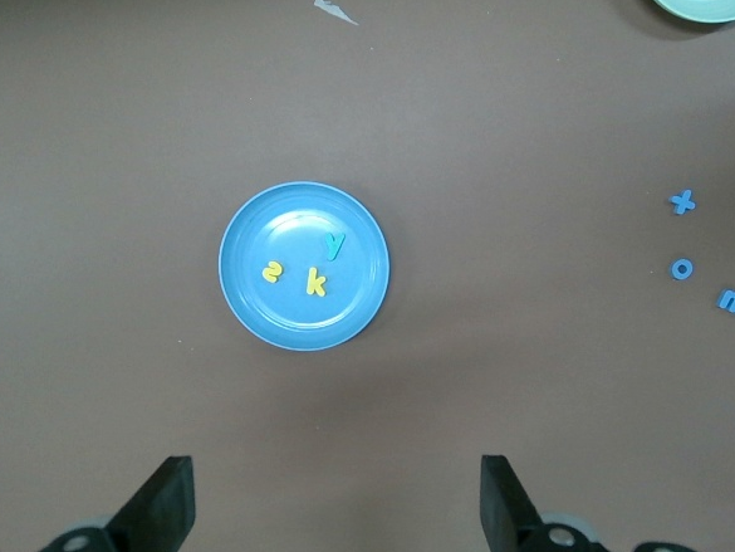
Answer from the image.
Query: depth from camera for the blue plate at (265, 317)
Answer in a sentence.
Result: The z-distance from the camera to the blue plate at (265, 317) is 23.0 in.
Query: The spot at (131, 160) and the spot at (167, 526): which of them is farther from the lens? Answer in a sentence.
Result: Ranking the spot at (131, 160) and the spot at (167, 526) by depth, the farther comes out as the spot at (131, 160).
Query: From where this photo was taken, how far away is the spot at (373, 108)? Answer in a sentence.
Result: The camera is separated from the spot at (373, 108) by 22.3 in.
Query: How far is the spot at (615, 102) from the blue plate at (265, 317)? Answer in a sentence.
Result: The estimated distance from the blue plate at (265, 317) to the spot at (615, 102) is 19.0 in.
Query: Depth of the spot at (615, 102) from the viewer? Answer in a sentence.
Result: From the lens, the spot at (615, 102) is about 22.3 in away.
